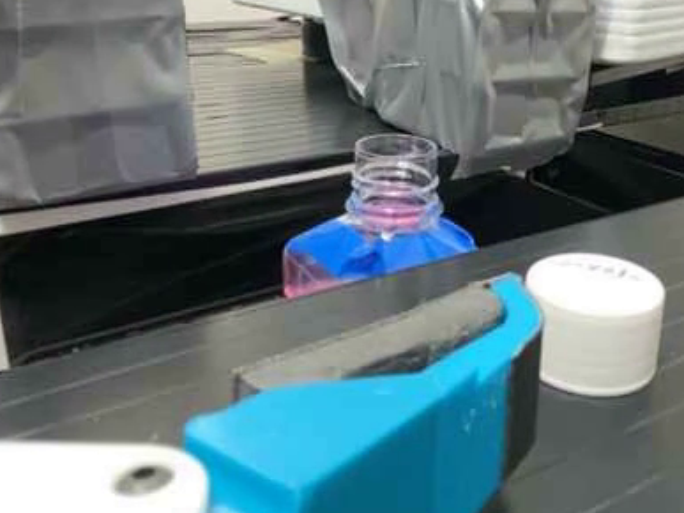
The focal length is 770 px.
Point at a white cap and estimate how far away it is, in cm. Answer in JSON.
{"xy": [594, 326], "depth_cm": 20.7}
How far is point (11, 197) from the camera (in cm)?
31.7
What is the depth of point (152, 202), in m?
0.354
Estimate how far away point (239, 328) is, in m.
0.249
